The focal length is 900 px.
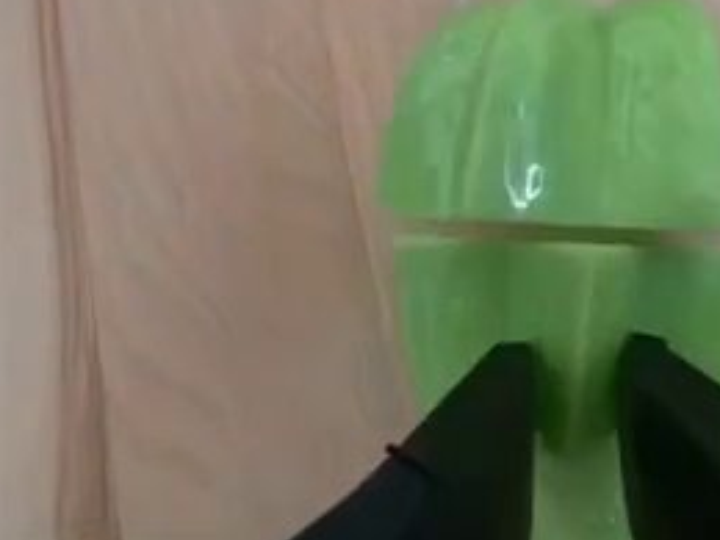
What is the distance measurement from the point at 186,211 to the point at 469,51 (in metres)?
0.065

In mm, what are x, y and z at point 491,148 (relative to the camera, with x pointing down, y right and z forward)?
(-15, 16, 105)

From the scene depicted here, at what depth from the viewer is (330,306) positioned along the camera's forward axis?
148mm

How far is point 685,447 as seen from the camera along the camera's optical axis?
0.245 ft

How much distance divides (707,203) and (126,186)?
0.328 feet

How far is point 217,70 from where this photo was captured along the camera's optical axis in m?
0.162

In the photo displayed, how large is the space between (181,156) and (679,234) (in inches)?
3.51

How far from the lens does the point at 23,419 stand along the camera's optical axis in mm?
154

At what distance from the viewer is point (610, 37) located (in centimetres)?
10.6

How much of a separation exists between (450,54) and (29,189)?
0.281 ft

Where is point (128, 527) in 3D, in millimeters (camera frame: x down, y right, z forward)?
(40, -35, 146)

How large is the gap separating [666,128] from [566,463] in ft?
0.135

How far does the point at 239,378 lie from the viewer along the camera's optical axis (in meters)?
0.148

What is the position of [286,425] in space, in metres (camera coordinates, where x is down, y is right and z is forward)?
(0.024, -0.011, 0.145)

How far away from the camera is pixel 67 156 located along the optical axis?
0.163 m

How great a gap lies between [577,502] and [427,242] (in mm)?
37

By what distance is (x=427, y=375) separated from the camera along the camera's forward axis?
0.118 metres

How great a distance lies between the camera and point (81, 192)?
161mm
